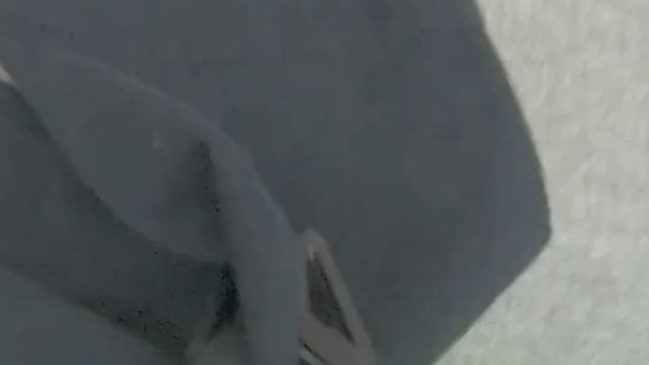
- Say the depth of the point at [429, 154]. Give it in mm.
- Approximately 158 millimetres.
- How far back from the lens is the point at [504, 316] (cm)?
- About 15.7 centimetres.
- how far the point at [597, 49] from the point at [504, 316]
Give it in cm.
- Around 7.5 centimetres.
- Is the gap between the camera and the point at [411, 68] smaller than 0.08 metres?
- no
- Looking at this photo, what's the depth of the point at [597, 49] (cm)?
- 17.1 centimetres, roughly.
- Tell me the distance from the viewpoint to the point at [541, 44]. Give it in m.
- It's roughly 0.168 metres from the lens.
